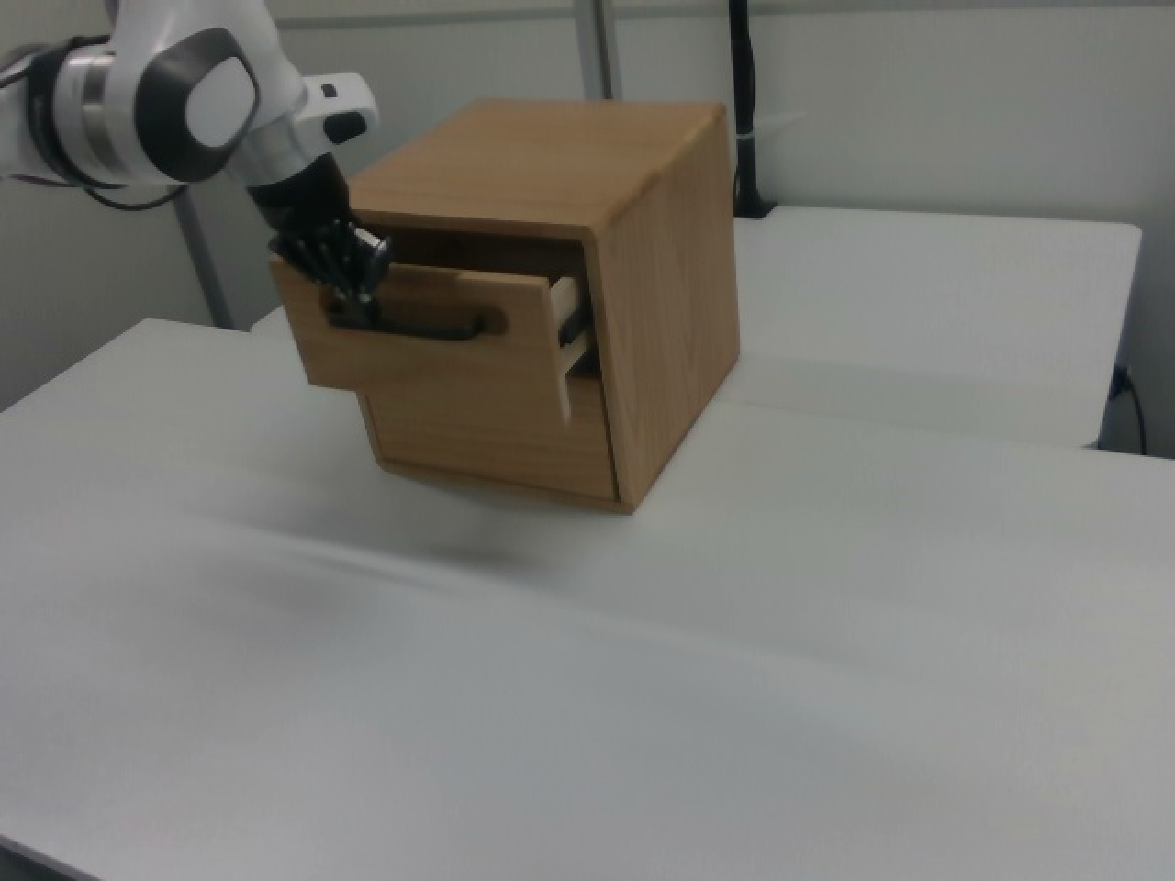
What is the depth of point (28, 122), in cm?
76.3
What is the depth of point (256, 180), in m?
0.869
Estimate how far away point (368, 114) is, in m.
0.870
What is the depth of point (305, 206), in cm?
89.9
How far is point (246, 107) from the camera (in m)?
0.784
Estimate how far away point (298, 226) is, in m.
0.909
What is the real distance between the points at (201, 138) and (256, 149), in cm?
9.5
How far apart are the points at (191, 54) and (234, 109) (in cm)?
4.4
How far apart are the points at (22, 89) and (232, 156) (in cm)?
14.8
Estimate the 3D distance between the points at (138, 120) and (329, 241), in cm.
23.2
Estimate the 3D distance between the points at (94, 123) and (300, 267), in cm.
27.1
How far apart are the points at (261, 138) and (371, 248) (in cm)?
13.5
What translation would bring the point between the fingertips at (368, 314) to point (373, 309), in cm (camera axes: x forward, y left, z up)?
-1.4, -0.8, 0.3
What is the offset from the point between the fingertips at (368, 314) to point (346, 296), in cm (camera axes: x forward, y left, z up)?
-2.9, 1.4, 1.3
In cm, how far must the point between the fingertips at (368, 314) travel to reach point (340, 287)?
4.6
